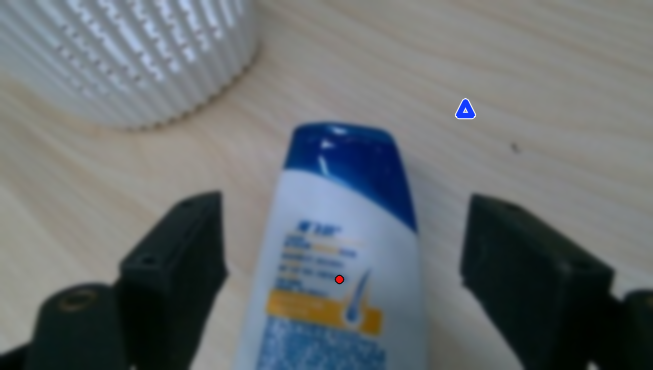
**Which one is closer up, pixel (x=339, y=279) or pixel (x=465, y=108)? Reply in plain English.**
Pixel (x=339, y=279) is closer to the camera.

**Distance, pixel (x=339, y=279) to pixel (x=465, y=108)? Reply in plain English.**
Approximately 10.7 centimeters.

